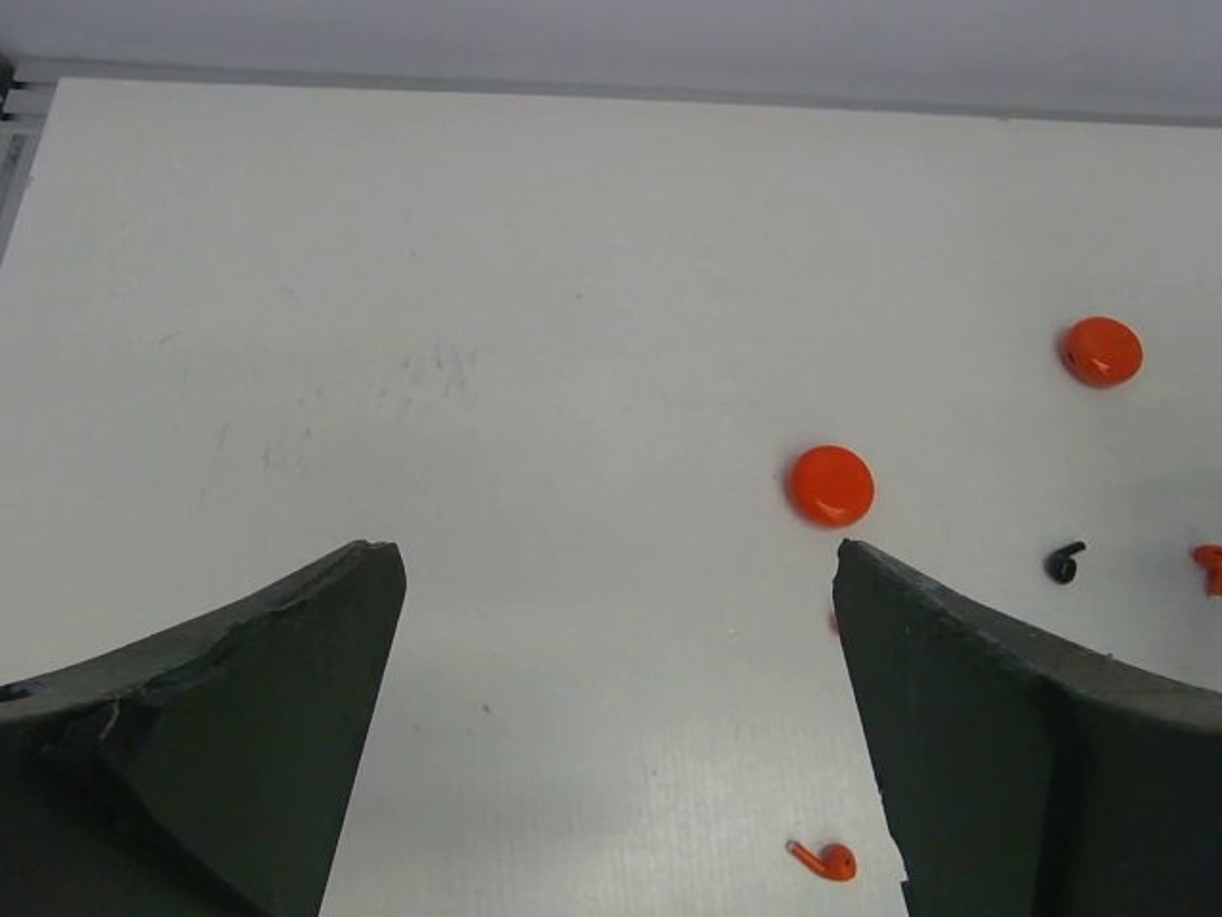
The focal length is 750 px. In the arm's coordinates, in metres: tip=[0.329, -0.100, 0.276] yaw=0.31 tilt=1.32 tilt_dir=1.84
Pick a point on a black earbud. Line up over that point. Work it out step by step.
Black earbud: at (1058, 564)
Where the gripper would land: (550, 715)
Offset right in the image ≈ 0.293 m
Offset up in the image ≈ 0.088 m
Image right, in the arm's axes = (cos(yaw), sin(yaw)) = (cos(0.31), sin(0.31)) = (0.952, 0.305)
Image up, in the arm's axes = (-sin(yaw), cos(yaw)) = (-0.305, 0.952)
Move = offset right * image right + offset up * image up = 0.293 * (0.952, 0.305) + 0.088 * (-0.305, 0.952) = (0.252, 0.173) m
Goal = tip + move = (0.329, -0.100) + (0.252, 0.173) = (0.581, 0.073) m
Distance to move = sqrt(0.252^2 + 0.173^2) = 0.306 m
Already lined up (within 0.02 m)? 0.306 >= 0.02, so no
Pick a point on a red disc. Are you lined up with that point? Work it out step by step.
Red disc: at (829, 478)
Where the gripper would land: (550, 715)
Offset right in the image ≈ 0.153 m
Offset up in the image ≈ 0.130 m
Image right, in the arm's axes = (cos(yaw), sin(yaw)) = (cos(0.31), sin(0.31)) = (0.952, 0.305)
Image up, in the arm's axes = (-sin(yaw), cos(yaw)) = (-0.305, 0.952)
Move = offset right * image right + offset up * image up = 0.153 * (0.952, 0.305) + 0.130 * (-0.305, 0.952) = (0.106, 0.170) m
Goal = tip + move = (0.329, -0.100) + (0.106, 0.170) = (0.435, 0.070) m
Distance to move = sqrt(0.106^2 + 0.170^2) = 0.200 m
Lined up (within 0.02 m)? 0.200 >= 0.02, so no
